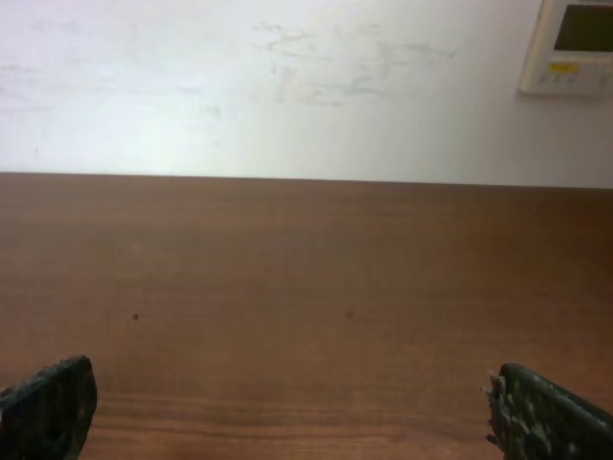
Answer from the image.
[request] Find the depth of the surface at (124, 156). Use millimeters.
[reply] 602 mm
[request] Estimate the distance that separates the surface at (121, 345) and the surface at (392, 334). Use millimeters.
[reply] 222 mm
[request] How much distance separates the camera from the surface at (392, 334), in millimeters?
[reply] 354 mm
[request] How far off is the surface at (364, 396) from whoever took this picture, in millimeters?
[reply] 297 mm
